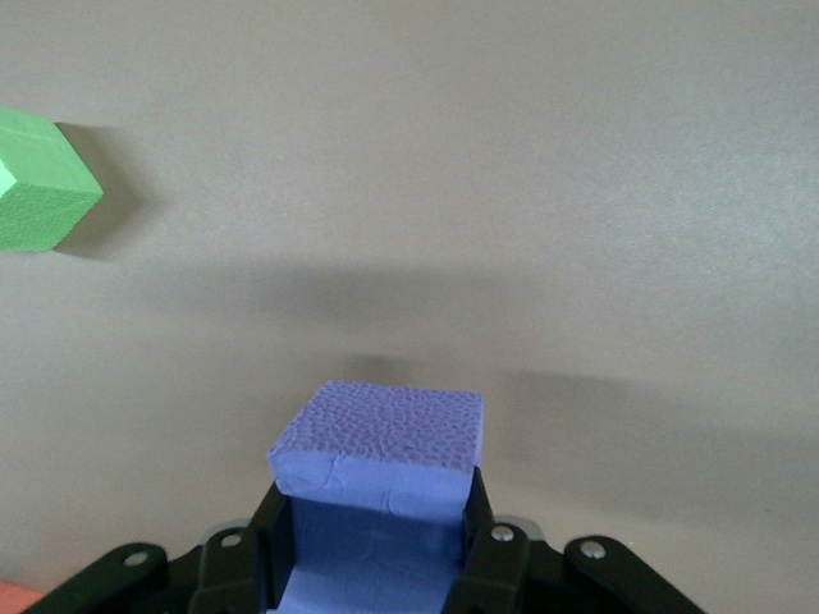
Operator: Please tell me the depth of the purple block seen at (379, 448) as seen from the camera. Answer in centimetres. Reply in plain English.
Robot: The purple block seen at (379, 448) has a depth from the camera of 13.5 cm.
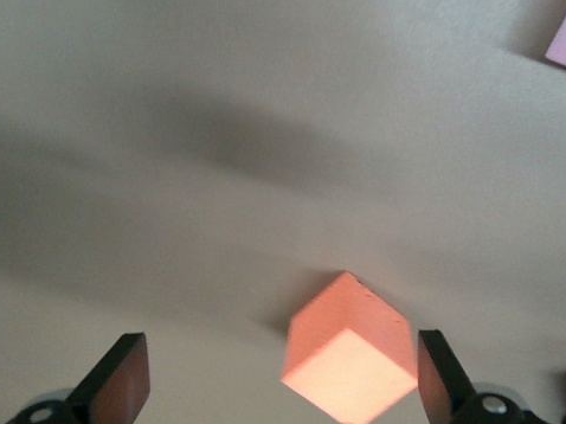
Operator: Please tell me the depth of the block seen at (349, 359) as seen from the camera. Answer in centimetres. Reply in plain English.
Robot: The block seen at (349, 359) has a depth from the camera of 26.9 cm.
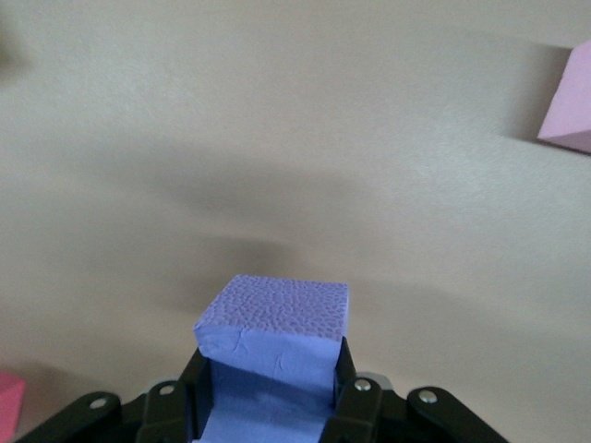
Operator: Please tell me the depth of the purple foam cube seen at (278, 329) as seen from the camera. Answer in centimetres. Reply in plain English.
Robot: The purple foam cube seen at (278, 329) has a depth from the camera of 13.1 cm.
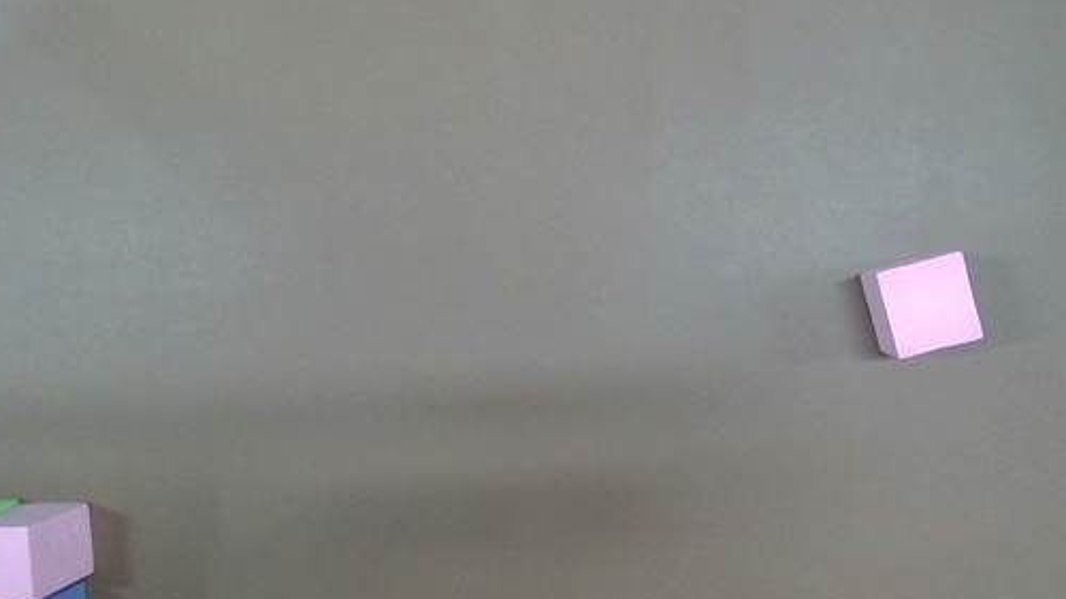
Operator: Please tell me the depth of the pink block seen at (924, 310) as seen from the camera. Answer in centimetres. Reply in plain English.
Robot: The pink block seen at (924, 310) has a depth from the camera of 57.5 cm.
